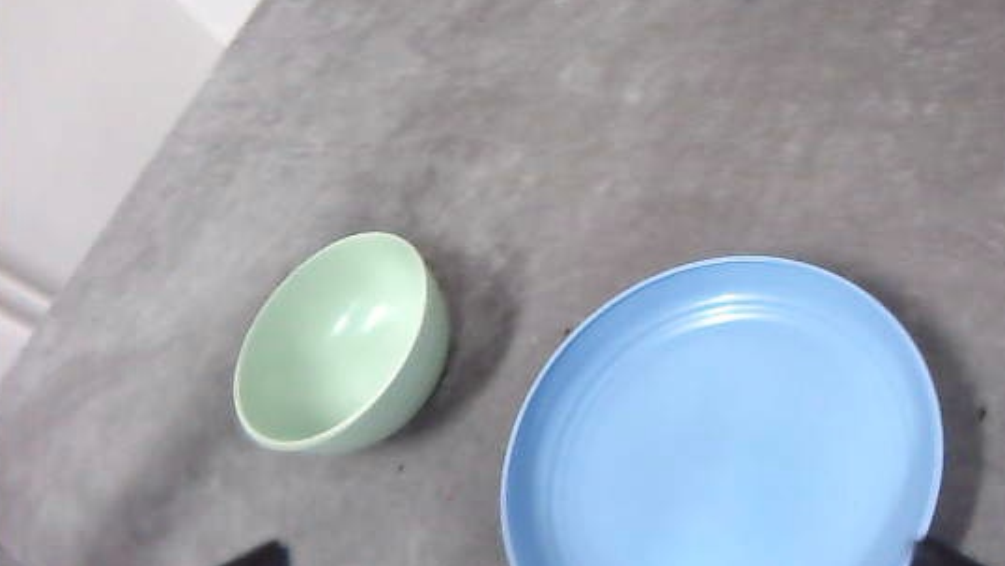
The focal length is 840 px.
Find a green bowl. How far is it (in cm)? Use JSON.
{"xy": [344, 340], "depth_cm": 54.4}
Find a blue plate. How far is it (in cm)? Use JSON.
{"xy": [720, 471], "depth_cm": 37.8}
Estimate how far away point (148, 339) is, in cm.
64.8
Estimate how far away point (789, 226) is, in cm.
42.6
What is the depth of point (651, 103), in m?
0.514
